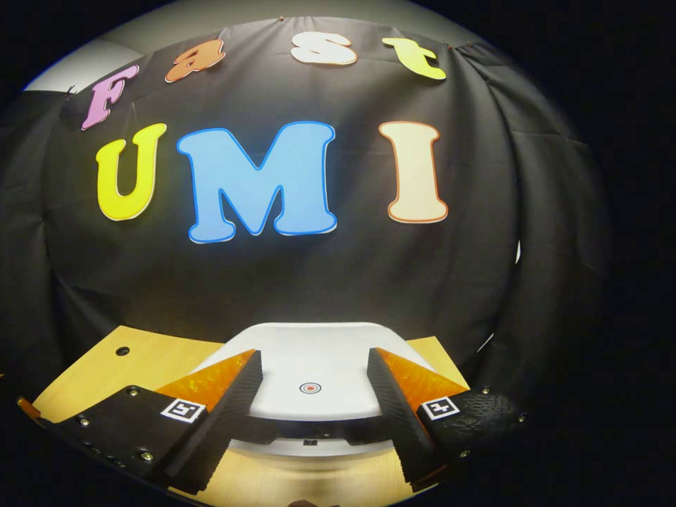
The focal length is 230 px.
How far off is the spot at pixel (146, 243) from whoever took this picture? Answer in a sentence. In this image, the depth of the spot at pixel (146, 243) is roughly 16.5 in.
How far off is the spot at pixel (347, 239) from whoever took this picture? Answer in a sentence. In this image, the depth of the spot at pixel (347, 239) is roughly 19.5 in.
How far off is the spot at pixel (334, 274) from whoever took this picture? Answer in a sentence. In this image, the depth of the spot at pixel (334, 274) is roughly 20.2 in.
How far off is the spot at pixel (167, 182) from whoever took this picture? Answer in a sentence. In this image, the depth of the spot at pixel (167, 182) is roughly 15.5 in.
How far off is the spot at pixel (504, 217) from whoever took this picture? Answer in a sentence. In this image, the depth of the spot at pixel (504, 217) is roughly 20.6 in.
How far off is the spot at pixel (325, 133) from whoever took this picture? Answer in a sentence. In this image, the depth of the spot at pixel (325, 133) is roughly 16.7 in.
